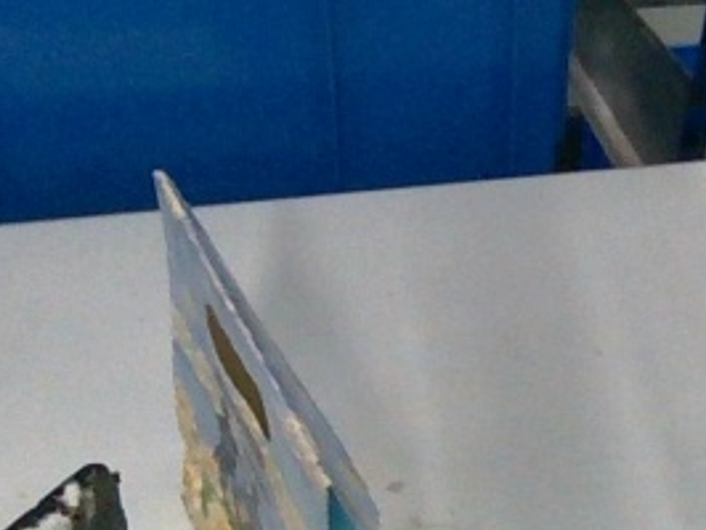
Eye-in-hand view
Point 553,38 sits 0.567 meters from the camera.
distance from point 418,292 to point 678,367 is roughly 0.121 meters
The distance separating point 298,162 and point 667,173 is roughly 0.201 meters.
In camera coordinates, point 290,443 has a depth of 0.255 meters.
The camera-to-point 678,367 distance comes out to 0.445 meters.
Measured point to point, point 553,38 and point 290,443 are 0.374 meters apart.
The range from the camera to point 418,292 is 0.488 meters.
